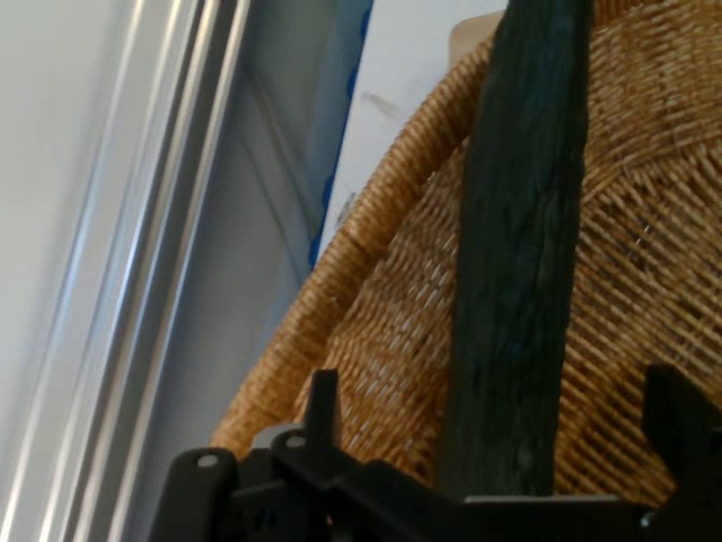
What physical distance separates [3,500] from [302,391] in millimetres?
264

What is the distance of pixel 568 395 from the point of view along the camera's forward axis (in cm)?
26.2

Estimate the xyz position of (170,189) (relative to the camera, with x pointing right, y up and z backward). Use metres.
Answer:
(-0.118, 0.050, -0.424)

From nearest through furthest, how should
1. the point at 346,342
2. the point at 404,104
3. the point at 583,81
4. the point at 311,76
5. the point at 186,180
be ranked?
the point at 583,81 → the point at 346,342 → the point at 404,104 → the point at 186,180 → the point at 311,76

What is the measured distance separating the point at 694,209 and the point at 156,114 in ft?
1.014

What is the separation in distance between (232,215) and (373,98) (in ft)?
0.912

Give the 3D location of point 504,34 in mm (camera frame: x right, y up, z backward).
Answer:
(45, 74, -216)

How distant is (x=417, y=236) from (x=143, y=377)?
25.4 cm

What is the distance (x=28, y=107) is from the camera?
402mm

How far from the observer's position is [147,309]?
422 millimetres

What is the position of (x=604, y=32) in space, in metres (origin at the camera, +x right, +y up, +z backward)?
(0.083, 0.082, -0.236)

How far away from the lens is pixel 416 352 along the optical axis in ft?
0.892

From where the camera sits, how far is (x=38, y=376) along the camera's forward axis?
0.417 metres

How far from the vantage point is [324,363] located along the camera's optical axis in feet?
0.848

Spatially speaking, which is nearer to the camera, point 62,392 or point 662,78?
point 662,78

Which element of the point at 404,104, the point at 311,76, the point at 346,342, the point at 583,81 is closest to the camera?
the point at 583,81

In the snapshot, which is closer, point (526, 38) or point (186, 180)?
point (526, 38)

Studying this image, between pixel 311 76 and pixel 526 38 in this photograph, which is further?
pixel 311 76

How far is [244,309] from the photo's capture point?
0.637 m

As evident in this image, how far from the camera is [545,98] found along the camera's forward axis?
205 mm

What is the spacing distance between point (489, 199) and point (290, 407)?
107 mm

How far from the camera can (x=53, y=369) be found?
1.364 ft

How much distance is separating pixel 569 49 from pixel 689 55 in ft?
0.219
